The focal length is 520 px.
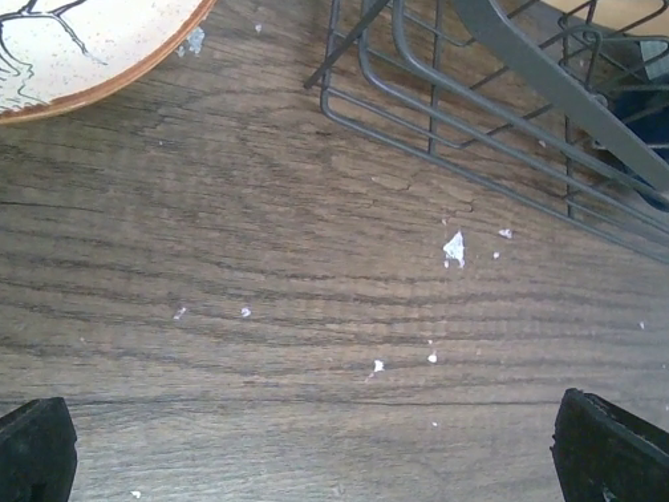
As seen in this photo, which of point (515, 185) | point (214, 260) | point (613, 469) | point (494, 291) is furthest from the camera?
point (515, 185)

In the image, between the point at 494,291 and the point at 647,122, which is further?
the point at 647,122

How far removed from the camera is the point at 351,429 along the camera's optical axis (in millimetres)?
223

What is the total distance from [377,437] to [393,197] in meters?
0.11

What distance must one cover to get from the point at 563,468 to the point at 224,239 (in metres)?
0.14

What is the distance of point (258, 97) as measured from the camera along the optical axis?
22.3cm

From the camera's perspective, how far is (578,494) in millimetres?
89

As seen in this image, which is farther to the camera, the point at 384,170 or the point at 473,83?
the point at 473,83

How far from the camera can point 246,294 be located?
206 millimetres

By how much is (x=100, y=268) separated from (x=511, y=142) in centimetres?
24.2

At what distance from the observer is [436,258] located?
0.870ft

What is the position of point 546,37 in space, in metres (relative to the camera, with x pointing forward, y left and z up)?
(0.353, -0.143, 0.144)

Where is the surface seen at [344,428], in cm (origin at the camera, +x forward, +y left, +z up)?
(22.1, -0.4, -7.5)

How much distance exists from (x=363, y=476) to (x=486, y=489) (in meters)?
0.08

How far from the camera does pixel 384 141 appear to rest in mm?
256

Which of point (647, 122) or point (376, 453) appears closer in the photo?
point (376, 453)

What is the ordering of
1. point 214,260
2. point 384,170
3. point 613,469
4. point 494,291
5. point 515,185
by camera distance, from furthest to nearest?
1. point 515,185
2. point 494,291
3. point 384,170
4. point 214,260
5. point 613,469

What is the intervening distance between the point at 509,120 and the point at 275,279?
10.9cm

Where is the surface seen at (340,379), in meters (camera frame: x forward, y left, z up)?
(0.224, -0.002, -0.055)

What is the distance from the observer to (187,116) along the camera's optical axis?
203 millimetres

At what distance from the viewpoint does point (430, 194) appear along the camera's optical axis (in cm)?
27.0

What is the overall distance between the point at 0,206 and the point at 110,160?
0.129ft

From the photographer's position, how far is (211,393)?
7.57 inches
